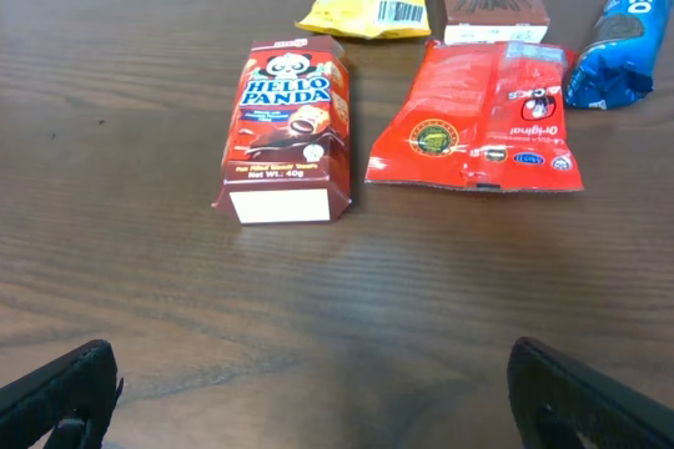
With respect to the gripper, is the blue Oreo pack located on the left or on the right? Reply in plain English.
=> Right, that's it.
Which way is the red packet from the fingertips, left or right, and how far? No need to be exact. Reply in plain English.
=> Roughly 103 millimeters right for the red packet.
How much farther forward along the tool axis is the blue Oreo pack than the fingertips? No need to be exact. Reply in plain English.
=> The blue Oreo pack: 216 millimeters.
Compute the lateral displacement of the Hello Panda box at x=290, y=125 from the center of the fingertips. No need to be exact. Reply in plain English.
=> It comes to 10 millimeters left.
how far till the fingertips are even with the red packet
No need to be exact. Reply in plain English.
=> 167 millimeters more.
